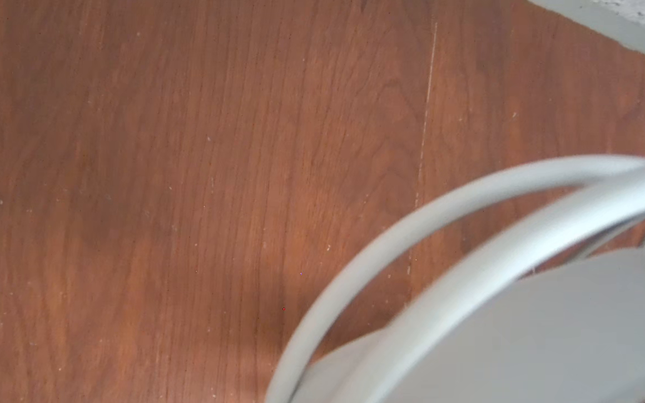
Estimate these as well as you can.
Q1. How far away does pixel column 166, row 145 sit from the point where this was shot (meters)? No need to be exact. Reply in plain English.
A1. From where the picture was taken, pixel column 166, row 145 is about 0.17 metres away.

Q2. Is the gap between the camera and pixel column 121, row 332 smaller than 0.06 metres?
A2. No.

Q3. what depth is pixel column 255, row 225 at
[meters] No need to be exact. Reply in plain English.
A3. The camera's distance to pixel column 255, row 225 comes out to 0.18 metres.

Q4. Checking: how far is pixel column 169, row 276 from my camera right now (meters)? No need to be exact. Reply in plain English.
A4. Pixel column 169, row 276 sits 0.16 metres from the camera.

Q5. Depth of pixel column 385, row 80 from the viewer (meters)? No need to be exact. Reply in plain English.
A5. Measured from the camera, pixel column 385, row 80 is 0.23 metres away.

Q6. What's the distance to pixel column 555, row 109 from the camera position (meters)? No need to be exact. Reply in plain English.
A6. The camera's distance to pixel column 555, row 109 comes out to 0.29 metres.

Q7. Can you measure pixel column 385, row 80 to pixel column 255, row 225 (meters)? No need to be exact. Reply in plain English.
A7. The segment joining pixel column 385, row 80 and pixel column 255, row 225 has a length of 0.11 metres.

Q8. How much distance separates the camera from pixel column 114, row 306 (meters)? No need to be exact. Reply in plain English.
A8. The camera is separated from pixel column 114, row 306 by 0.15 metres.

